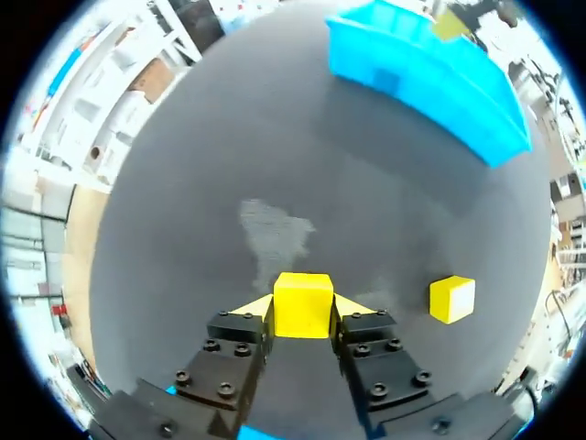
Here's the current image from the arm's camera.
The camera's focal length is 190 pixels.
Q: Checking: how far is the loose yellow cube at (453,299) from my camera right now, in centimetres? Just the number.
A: 10
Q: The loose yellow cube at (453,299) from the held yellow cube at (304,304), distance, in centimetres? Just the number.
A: 11
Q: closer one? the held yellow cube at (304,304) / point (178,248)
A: held yellow cube at (304,304)
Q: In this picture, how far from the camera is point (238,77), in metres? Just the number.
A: 0.17
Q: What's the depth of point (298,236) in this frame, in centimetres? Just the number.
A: 15
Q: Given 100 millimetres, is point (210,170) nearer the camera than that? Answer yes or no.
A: no
